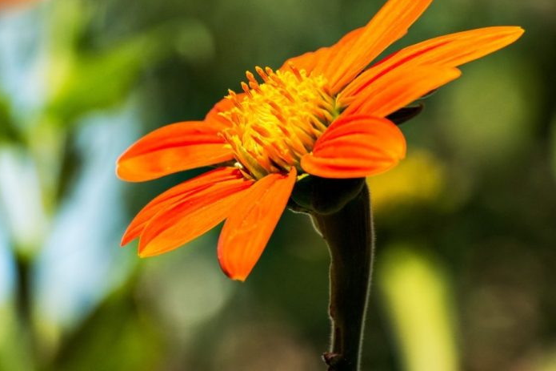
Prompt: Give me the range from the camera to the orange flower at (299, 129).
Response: 220 mm.

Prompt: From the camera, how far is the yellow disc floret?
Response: 224 mm.

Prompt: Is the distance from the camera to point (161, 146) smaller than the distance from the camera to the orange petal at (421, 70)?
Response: No.

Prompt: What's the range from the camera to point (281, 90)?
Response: 235 mm.

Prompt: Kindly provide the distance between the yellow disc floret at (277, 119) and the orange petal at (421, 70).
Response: 39 mm.

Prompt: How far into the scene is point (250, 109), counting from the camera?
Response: 231 mm.

